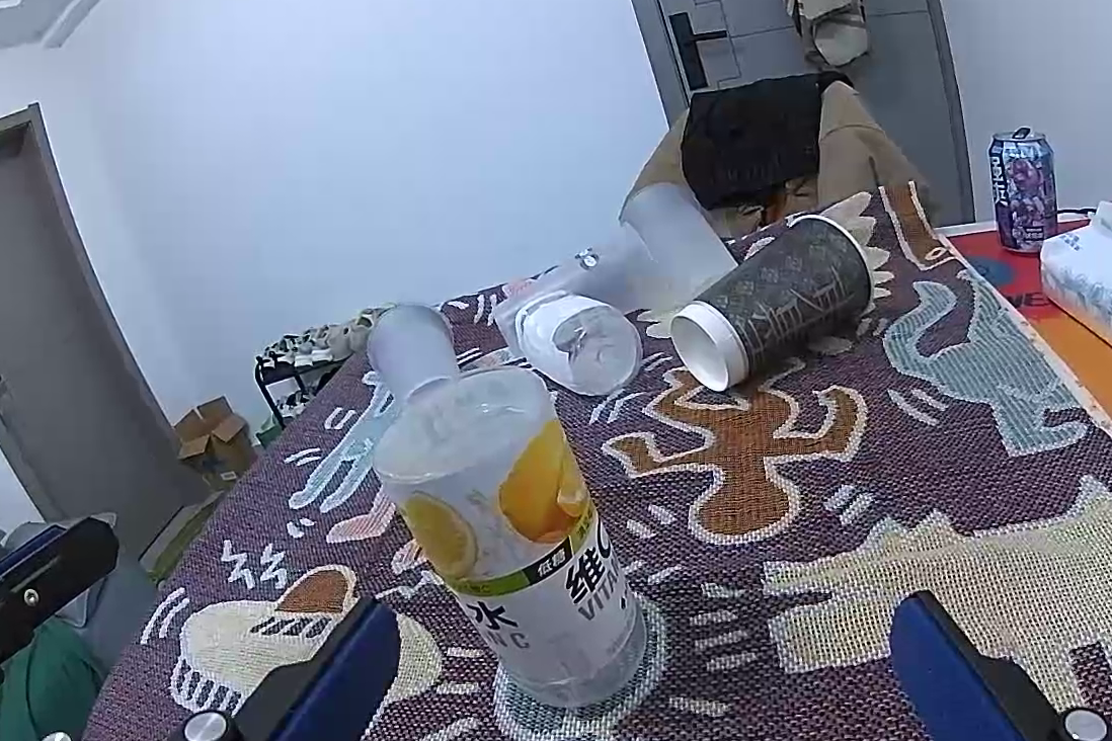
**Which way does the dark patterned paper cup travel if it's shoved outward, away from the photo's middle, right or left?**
right

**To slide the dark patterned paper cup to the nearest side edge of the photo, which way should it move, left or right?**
right

